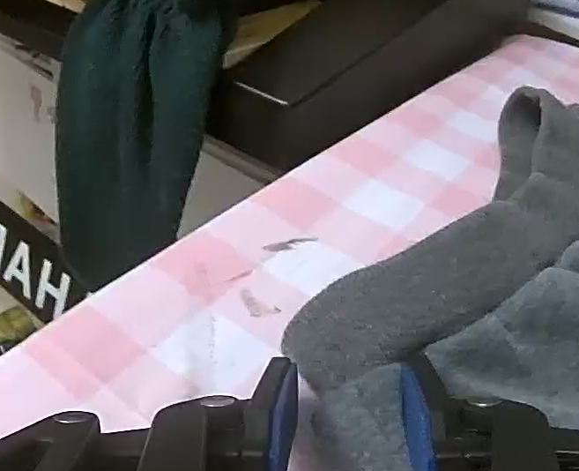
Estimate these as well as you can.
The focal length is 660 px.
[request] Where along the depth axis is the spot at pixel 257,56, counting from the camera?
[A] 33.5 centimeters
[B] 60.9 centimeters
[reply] A
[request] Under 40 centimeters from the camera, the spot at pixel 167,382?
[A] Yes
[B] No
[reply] A
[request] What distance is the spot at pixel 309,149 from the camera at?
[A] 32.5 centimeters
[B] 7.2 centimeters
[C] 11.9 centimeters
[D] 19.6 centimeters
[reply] A
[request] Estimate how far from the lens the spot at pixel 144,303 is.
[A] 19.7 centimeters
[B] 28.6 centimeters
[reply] A
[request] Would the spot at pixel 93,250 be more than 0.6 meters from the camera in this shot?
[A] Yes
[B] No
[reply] B
